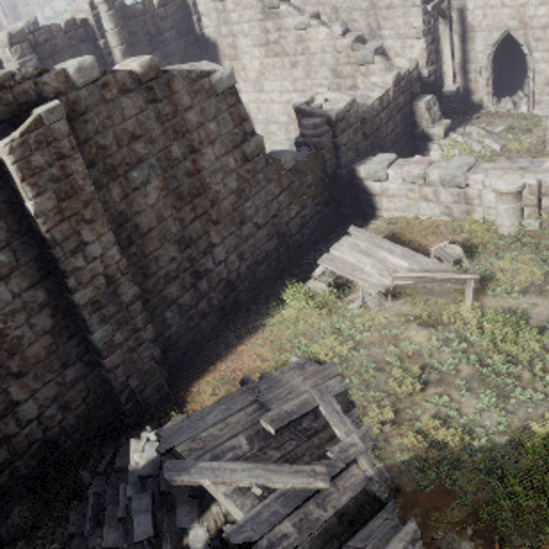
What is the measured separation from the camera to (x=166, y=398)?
12746 millimetres

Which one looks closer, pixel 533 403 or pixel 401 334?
pixel 533 403

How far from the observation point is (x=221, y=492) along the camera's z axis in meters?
8.60

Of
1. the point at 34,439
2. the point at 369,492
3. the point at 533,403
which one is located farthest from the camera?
the point at 34,439

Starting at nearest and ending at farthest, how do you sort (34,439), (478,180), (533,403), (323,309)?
(533,403) < (34,439) < (323,309) < (478,180)

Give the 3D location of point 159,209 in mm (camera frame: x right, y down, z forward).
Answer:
(-2551, -1447, 12245)

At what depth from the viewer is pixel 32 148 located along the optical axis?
30.3 ft

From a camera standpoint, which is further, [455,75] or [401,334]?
[455,75]

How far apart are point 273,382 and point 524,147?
1277 cm

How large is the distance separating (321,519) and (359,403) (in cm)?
298

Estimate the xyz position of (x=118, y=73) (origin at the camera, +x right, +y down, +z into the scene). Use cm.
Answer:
(-308, -394, 1076)

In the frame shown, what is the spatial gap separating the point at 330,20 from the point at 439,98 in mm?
6146

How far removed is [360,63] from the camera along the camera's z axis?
67.3 ft

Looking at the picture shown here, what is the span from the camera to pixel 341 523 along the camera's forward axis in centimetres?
868

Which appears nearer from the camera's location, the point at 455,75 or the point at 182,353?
the point at 182,353

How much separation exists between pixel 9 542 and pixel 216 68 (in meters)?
10.6

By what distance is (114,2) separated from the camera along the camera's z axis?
20333 millimetres

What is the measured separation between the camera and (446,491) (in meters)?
9.20

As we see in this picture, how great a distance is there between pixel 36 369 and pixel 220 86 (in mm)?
7361

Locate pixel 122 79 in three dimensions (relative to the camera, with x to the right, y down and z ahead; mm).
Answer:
(-3028, -3866, 10847)

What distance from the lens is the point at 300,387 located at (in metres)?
11.2

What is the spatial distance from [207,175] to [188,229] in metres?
1.36

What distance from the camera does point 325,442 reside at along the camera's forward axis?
1009 centimetres
